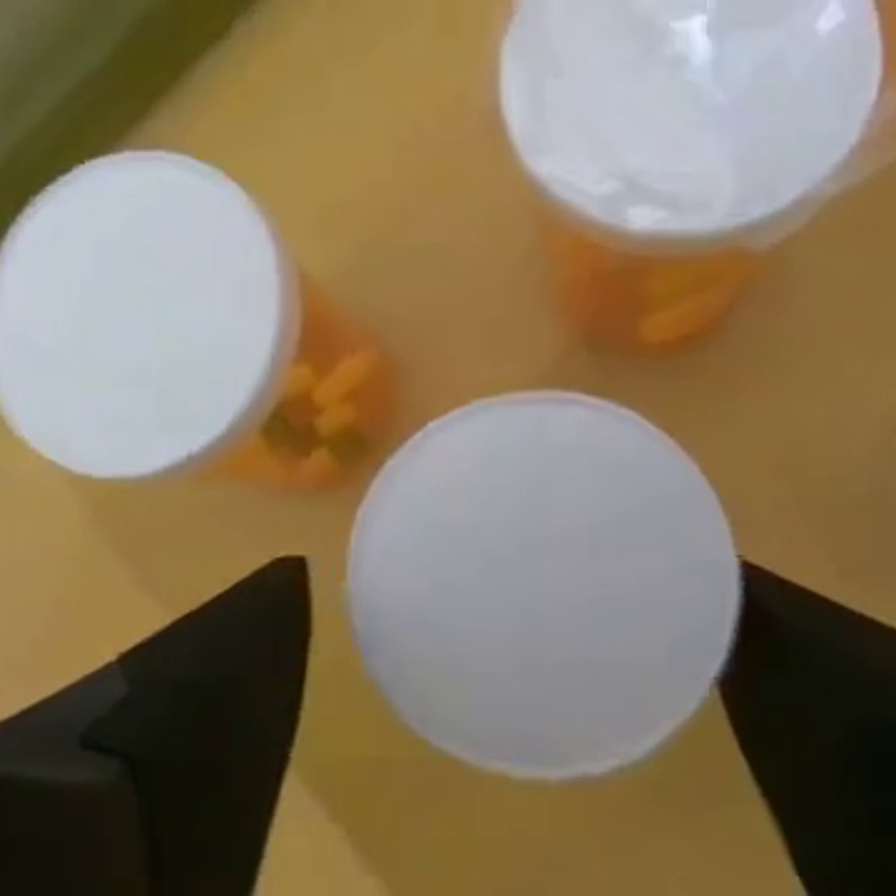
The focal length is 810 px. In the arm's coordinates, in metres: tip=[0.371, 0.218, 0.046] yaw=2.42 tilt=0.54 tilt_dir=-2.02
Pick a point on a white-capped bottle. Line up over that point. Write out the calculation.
White-capped bottle: pixel (543, 578)
Going straight down, the gripper lands at: (511, 596)
Error right in the image ≈ 0.005 m
Error up in the image ≈ 0.002 m
Image right, in the arm's axes = (cos(yaw), sin(yaw)) = (cos(2.42), sin(2.42)) = (-0.751, 0.661)
Image up, in the arm's axes = (-sin(yaw), cos(yaw)) = (-0.661, -0.751)
Move = error right × image right + error up × image up = 0.005 × (-0.751, 0.661) + 0.002 × (-0.661, -0.751) = (-0.005, 0.002) m
New position = tip + move = (0.371, 0.218) + (-0.005, 0.002) = (0.366, 0.220) m
Length of the move = √((-0.005)² + 0.002²) = 0.005 m
Lined up before moving (within 0.02 m)? 0.005 < 0.02, so yes
